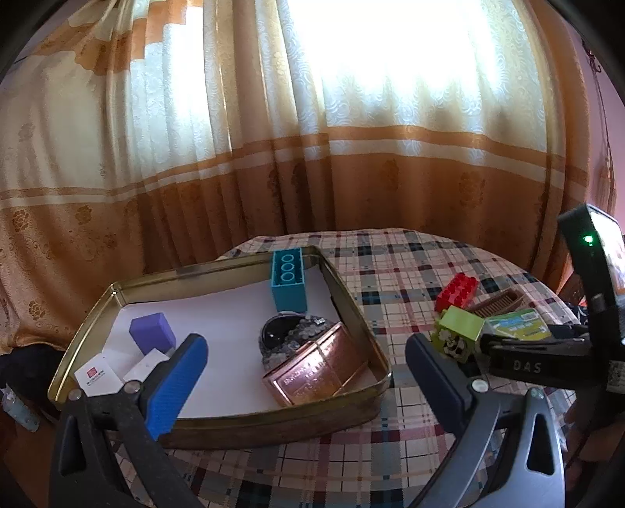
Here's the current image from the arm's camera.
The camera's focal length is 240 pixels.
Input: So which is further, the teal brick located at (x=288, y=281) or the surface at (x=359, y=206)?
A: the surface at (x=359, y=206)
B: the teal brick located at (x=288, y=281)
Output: A: the surface at (x=359, y=206)
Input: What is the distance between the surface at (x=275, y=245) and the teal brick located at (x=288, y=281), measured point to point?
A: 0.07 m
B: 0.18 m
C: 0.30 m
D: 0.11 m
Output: B: 0.18 m
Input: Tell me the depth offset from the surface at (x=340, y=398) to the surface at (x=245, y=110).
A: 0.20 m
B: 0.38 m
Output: B: 0.38 m
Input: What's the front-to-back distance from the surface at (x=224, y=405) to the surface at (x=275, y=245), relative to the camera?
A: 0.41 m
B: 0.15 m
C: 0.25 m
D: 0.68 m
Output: C: 0.25 m
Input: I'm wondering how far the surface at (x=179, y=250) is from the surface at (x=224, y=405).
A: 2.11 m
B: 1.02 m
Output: B: 1.02 m
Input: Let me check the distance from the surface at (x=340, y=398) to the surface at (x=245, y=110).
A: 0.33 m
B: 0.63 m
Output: B: 0.63 m
